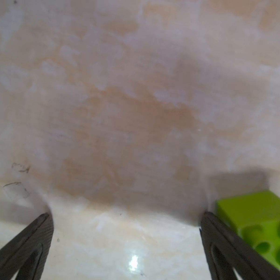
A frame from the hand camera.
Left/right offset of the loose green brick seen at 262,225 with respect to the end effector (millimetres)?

right by 65

